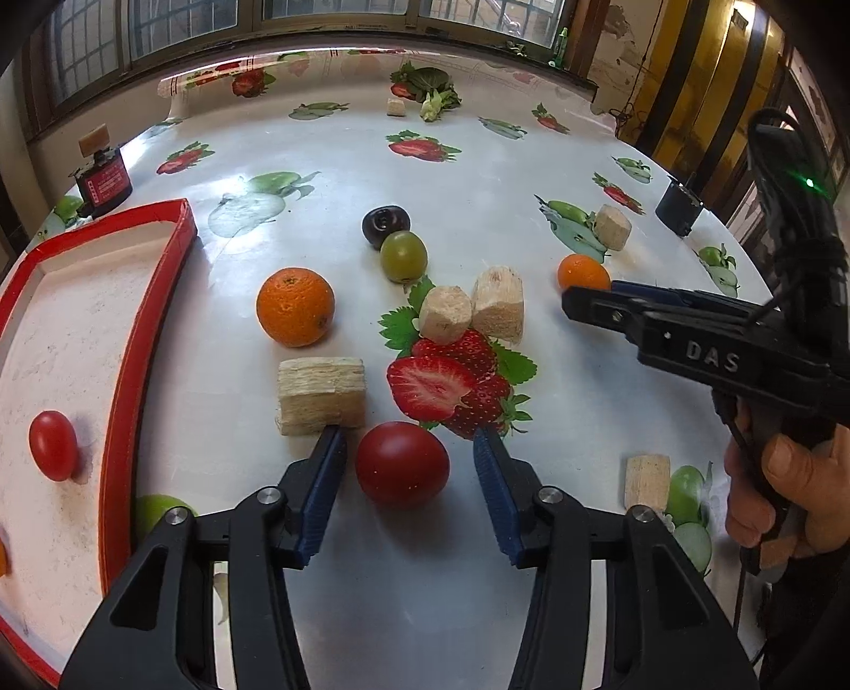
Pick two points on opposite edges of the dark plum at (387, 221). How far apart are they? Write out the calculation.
True span ~ 2.7 cm
Edge pixels: (365, 237), (404, 210)
Apparent span = sqrt((404 - 365)**2 + (237 - 210)**2) = 47 px
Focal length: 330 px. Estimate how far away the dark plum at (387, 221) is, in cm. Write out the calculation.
Distance = focal length * true span / apparent span = 330 * 2.7 / 47 = 19.0 cm
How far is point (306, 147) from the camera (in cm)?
27.1
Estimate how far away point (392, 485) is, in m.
0.097
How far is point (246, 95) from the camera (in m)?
0.363
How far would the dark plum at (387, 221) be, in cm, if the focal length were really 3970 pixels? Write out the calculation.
Distance = focal length * true span / apparent span = 3970 * 2.7 / 47 = 228.1 cm
